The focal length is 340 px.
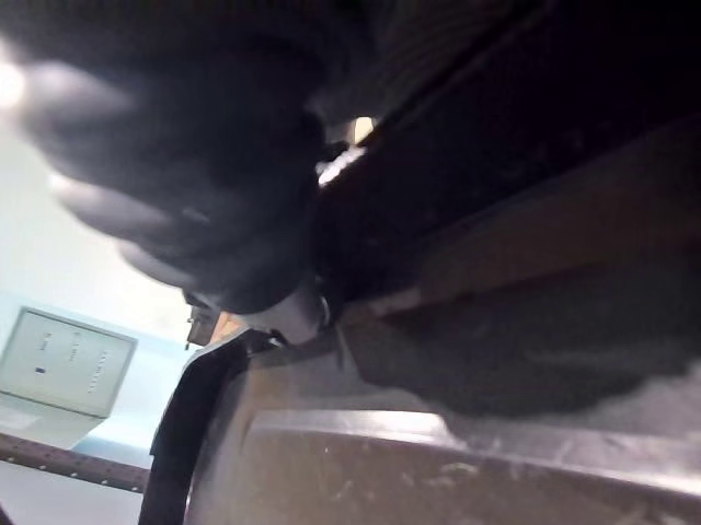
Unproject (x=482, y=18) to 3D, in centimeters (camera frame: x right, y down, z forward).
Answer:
(2.6, -4.6, 6.1)

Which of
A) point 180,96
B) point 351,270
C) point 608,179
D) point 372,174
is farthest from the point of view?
point 351,270

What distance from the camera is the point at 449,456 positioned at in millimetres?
78

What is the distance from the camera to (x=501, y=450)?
0.071m

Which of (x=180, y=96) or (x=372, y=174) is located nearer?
(x=180, y=96)

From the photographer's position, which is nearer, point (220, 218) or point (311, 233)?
point (220, 218)

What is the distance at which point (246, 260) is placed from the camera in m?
0.073

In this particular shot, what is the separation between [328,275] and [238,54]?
0.071 metres

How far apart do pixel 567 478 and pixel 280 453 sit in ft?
0.295

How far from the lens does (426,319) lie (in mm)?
92

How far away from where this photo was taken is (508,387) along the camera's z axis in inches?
2.87

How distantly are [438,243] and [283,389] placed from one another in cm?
8.0

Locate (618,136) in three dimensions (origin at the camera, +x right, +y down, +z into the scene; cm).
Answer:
(5.7, -2.9, 6.9)

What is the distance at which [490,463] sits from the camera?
0.072 meters

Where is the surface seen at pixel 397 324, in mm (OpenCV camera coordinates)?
(18, 13, 98)

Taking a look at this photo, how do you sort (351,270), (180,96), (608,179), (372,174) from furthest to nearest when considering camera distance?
(351,270) → (372,174) → (608,179) → (180,96)

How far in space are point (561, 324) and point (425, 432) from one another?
40 millimetres

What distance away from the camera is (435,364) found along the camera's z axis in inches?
3.44

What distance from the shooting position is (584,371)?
0.209 feet

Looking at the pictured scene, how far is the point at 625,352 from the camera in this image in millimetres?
60

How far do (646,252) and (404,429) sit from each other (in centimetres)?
6.4

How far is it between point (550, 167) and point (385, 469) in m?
0.083
